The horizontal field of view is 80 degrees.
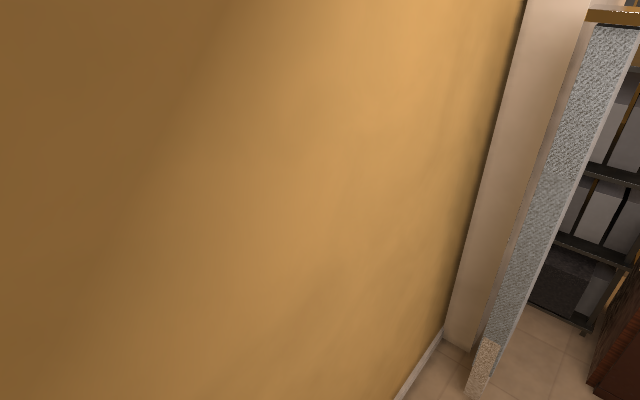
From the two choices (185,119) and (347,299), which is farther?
(347,299)

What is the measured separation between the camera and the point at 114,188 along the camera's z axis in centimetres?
42.4

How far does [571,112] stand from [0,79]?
1260mm

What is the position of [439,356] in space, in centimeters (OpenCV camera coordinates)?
(70.3, 92.1, 224.0)

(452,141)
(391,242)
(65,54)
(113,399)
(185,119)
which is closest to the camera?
(65,54)

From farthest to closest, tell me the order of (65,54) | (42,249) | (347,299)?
(347,299), (42,249), (65,54)

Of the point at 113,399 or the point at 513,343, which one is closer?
the point at 113,399

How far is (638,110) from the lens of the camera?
5.488 ft

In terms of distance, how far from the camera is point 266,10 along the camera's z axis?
1.626ft

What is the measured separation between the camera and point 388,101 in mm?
829

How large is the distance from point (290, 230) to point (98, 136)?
0.39 m

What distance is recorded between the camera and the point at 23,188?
0.36m

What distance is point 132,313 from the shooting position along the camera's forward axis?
504 millimetres

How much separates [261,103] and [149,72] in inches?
6.72

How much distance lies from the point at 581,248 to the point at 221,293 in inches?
83.52

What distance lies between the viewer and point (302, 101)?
613 millimetres

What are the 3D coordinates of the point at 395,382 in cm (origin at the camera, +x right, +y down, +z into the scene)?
(37.8, 91.4, 190.8)

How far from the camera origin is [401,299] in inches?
57.42

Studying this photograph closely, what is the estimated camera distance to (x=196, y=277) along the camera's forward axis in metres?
0.57

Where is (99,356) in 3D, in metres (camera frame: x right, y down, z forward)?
(-0.283, 0.201, 0.488)

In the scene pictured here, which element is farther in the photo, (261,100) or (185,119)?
(261,100)

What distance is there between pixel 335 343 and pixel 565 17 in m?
1.25

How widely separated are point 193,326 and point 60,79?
15.97 inches
